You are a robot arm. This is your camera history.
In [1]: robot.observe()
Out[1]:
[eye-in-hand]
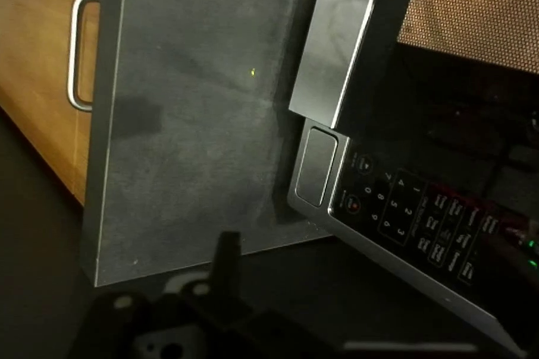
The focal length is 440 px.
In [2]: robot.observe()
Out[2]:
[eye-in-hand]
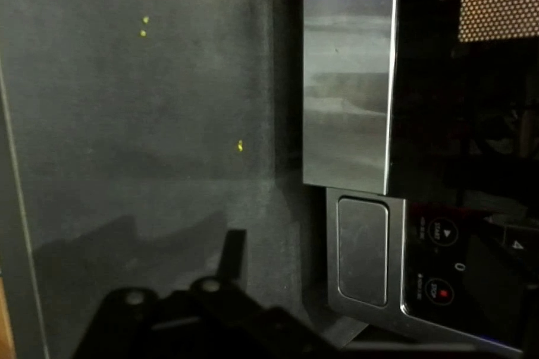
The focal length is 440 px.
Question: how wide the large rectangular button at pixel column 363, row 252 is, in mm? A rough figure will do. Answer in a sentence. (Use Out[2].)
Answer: From the image, the width of the large rectangular button at pixel column 363, row 252 is estimated at 32 mm.

